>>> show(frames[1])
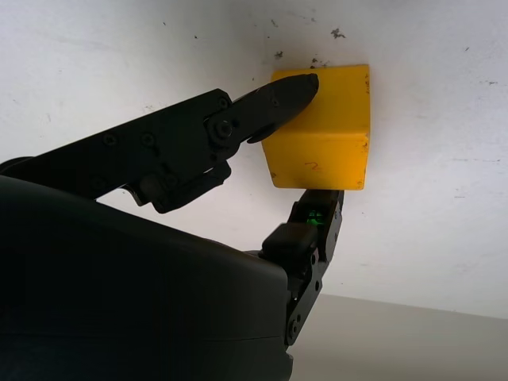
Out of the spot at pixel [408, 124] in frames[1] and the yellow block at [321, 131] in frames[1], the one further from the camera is the spot at pixel [408, 124] in frames[1].
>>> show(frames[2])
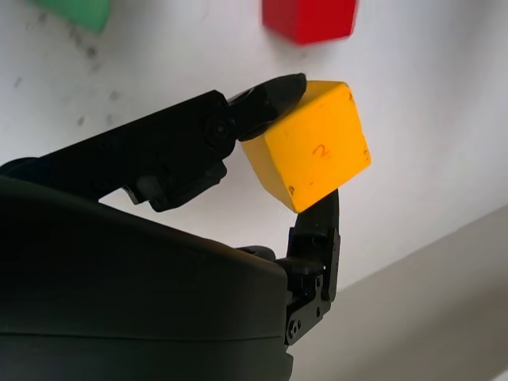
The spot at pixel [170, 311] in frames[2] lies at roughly 0.06 m from the camera.
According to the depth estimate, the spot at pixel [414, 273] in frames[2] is 0.71 m from the camera.
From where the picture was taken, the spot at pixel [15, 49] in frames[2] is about 0.18 m away.
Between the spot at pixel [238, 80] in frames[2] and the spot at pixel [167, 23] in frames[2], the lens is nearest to the spot at pixel [167, 23] in frames[2].
